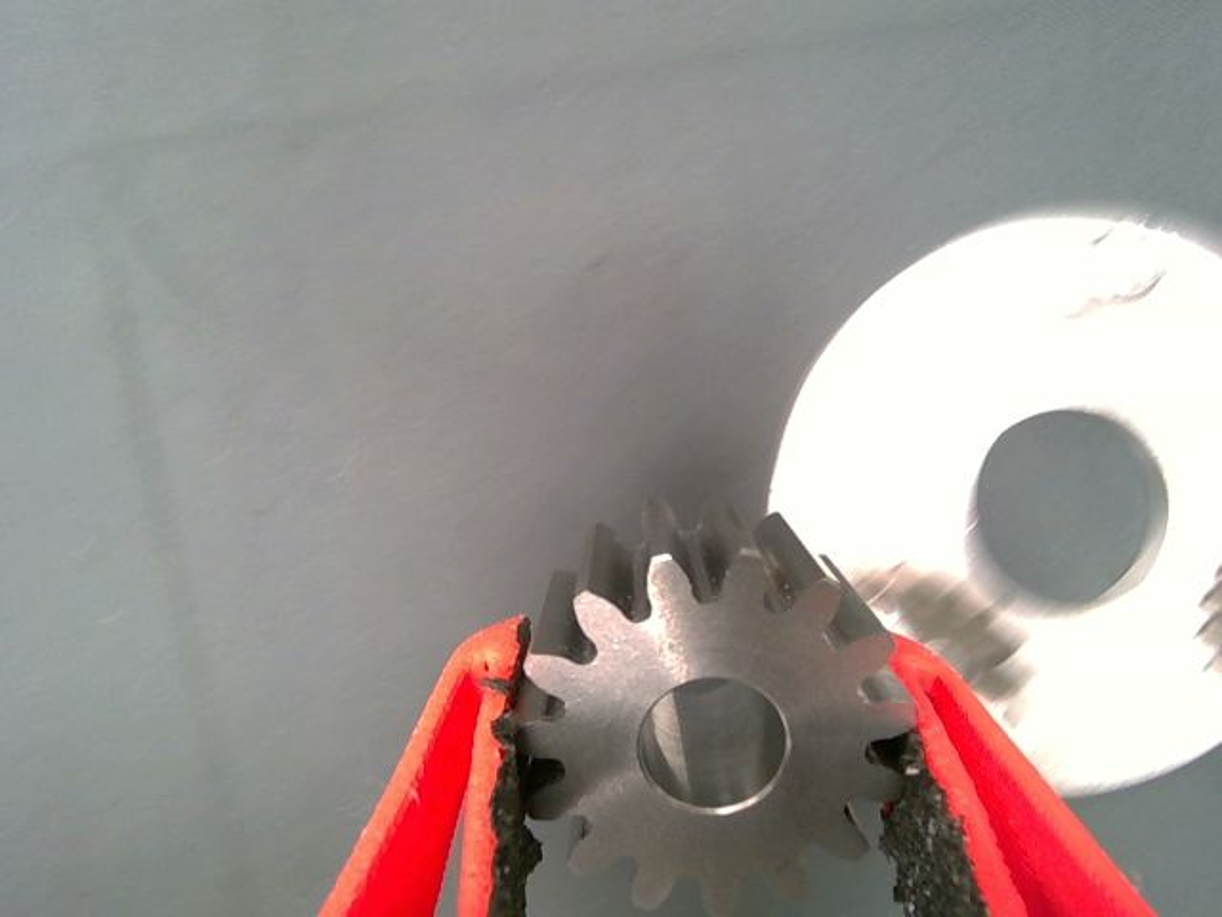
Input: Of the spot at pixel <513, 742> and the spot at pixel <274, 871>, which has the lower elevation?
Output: The spot at pixel <274, 871>.
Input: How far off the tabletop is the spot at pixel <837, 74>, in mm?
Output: Approximately 0 millimeters.
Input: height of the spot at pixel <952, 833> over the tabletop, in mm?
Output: Approximately 121 millimeters.
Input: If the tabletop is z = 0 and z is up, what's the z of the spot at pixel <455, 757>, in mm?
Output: Approximately 114 millimeters.
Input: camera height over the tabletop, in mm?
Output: Approximately 186 millimeters.
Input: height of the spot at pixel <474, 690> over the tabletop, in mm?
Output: Approximately 107 millimeters.
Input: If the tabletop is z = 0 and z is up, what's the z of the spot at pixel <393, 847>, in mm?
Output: Approximately 125 millimeters.
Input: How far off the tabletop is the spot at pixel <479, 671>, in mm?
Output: Approximately 106 millimeters.
